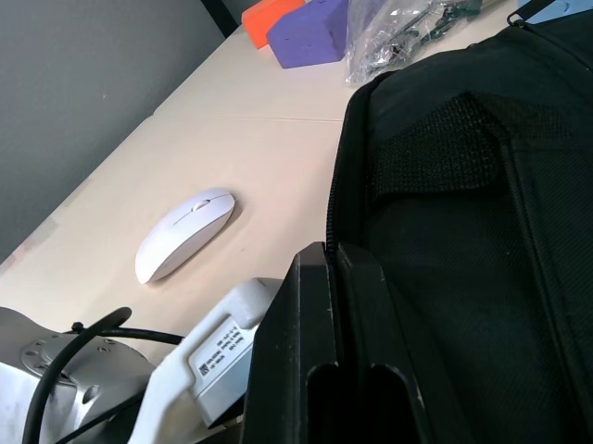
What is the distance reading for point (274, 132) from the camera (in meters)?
0.390

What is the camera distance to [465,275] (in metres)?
0.095

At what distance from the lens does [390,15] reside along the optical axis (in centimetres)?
41.8

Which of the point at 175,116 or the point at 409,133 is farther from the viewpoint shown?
the point at 175,116

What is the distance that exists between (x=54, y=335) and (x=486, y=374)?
0.199 meters

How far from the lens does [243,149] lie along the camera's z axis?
0.399 m

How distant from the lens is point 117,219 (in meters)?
0.442

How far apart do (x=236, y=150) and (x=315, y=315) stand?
359mm

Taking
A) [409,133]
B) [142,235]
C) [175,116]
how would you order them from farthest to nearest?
[175,116] → [142,235] → [409,133]

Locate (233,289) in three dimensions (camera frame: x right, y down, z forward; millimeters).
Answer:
(-19, 22, 112)

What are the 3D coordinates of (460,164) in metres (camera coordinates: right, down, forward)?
(0.050, -0.017, 0.110)

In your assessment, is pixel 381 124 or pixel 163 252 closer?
pixel 381 124

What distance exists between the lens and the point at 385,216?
4.55 inches

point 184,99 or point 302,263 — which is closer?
point 302,263

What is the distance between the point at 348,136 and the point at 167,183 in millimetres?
345

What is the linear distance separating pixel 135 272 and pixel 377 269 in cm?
30.1

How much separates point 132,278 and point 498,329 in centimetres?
32.3

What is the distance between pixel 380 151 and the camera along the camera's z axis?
0.431 feet

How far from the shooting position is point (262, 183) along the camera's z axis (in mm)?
339

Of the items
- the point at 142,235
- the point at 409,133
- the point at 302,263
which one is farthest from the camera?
the point at 142,235

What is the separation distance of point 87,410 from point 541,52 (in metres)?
0.250

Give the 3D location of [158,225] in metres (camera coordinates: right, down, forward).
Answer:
(-0.130, 0.005, 0.345)

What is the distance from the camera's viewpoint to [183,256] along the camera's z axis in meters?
0.312
